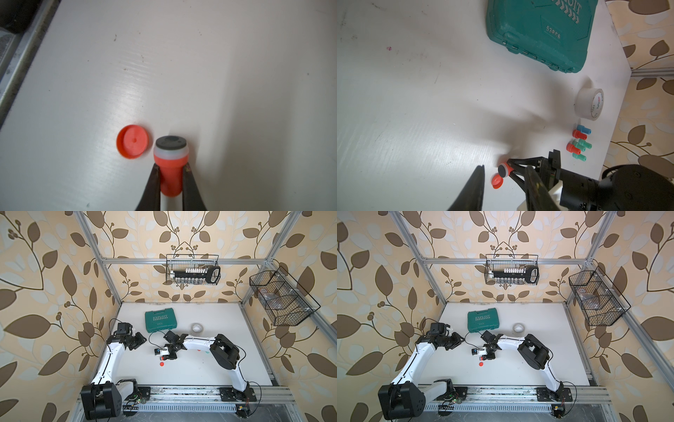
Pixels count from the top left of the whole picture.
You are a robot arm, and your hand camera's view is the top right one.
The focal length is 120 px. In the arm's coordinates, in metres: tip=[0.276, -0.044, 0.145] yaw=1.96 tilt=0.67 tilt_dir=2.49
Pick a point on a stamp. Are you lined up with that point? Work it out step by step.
Stamp: pixel (504, 170)
Where the gripper would land, going straight down: (462, 126)
Offset right in the picture: about 0.077 m
Offset up in the picture: about -0.101 m
Picture right, in the arm's axes = (cos(yaw), sin(yaw)) = (cos(1.96), sin(1.96)) = (-0.379, 0.925)
Picture up, in the arm's axes = (-sin(yaw), cos(yaw)) = (-0.925, -0.379)
Move = offset right * picture right + offset up * picture up = 0.077 * (-0.379, 0.925) + (-0.101) * (-0.925, -0.379) = (0.064, 0.110) m
New position = tip + move = (0.276, -0.044) + (0.064, 0.110) = (0.340, 0.066) m
Length of the move = sqrt(0.064^2 + 0.110^2) = 0.127 m
Lined up (within 0.02 m)? 0.127 >= 0.02, so no
